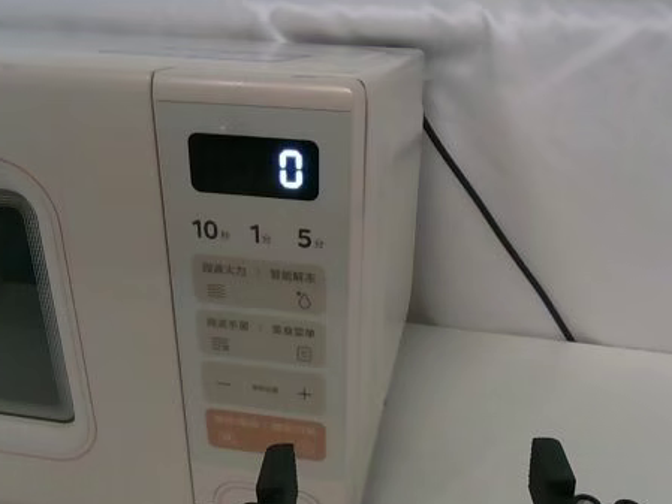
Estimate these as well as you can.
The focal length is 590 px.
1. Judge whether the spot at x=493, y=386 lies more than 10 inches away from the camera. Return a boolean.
true
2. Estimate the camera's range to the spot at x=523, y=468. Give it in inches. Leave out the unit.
15.2
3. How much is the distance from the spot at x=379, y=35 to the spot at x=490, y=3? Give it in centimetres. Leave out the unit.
9.0
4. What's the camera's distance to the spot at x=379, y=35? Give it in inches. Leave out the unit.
18.7
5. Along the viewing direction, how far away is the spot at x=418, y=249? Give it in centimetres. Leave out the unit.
55.1
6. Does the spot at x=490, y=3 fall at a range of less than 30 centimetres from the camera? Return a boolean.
false
